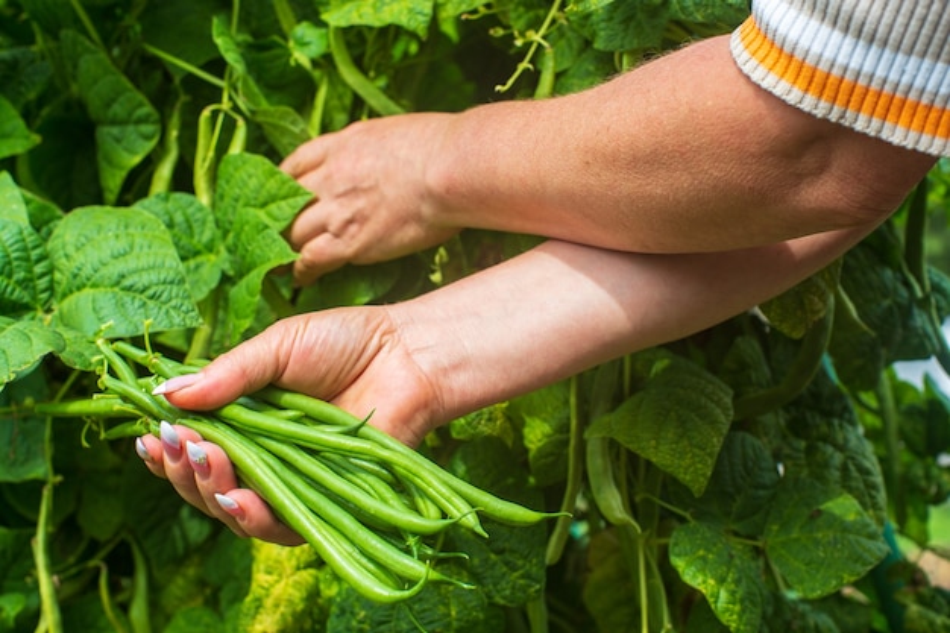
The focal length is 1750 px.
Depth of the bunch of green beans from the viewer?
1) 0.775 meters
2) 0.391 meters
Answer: 1
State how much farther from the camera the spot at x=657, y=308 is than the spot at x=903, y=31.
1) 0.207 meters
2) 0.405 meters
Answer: 1
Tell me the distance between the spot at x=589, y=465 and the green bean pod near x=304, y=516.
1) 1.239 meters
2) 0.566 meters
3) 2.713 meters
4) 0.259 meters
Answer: 4
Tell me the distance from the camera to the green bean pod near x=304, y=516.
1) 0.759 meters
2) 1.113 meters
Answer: 1
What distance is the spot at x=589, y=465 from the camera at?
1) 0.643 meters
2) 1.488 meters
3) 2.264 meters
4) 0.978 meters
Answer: 4
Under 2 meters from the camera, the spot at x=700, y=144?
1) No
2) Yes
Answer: 2
